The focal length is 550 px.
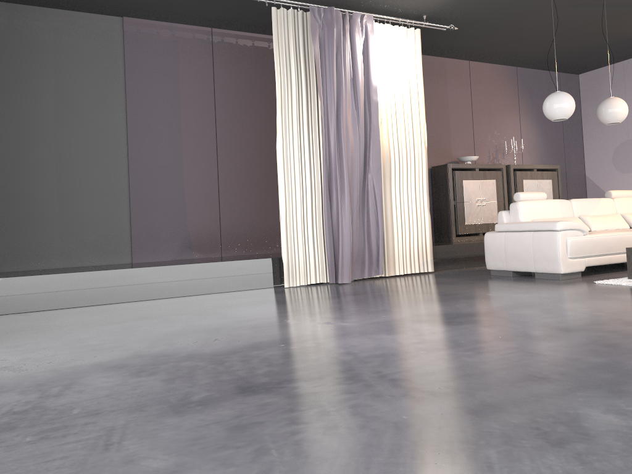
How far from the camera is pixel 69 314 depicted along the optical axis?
4.28m

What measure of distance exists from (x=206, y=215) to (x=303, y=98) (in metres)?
1.78

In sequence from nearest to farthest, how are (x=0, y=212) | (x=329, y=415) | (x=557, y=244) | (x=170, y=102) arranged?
1. (x=329, y=415)
2. (x=557, y=244)
3. (x=0, y=212)
4. (x=170, y=102)

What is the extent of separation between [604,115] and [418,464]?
18.6 ft

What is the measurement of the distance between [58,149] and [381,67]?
356cm

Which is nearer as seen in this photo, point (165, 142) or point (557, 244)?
point (557, 244)

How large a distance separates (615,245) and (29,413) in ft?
16.8

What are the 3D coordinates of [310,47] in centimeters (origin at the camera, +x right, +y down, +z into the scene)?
(-6, -170, 573)

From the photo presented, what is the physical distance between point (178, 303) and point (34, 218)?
6.60ft

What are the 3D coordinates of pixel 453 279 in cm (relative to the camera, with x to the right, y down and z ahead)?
(138, 69, 548)

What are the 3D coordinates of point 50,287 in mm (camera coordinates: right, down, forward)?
(-2248, 654, 4625)

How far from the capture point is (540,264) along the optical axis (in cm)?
509

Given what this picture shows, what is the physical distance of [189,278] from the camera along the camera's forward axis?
203 inches

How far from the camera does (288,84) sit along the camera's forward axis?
557 centimetres

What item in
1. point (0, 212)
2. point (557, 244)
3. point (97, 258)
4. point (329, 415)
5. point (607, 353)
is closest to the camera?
point (329, 415)

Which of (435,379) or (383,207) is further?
(383,207)

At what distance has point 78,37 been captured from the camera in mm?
5792

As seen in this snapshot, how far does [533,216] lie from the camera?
5.68 meters

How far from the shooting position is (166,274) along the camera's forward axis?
5.07 m

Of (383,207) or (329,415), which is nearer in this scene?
(329,415)

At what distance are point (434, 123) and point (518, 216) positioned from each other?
2653 mm

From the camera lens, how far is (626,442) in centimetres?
136

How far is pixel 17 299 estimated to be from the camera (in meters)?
4.51
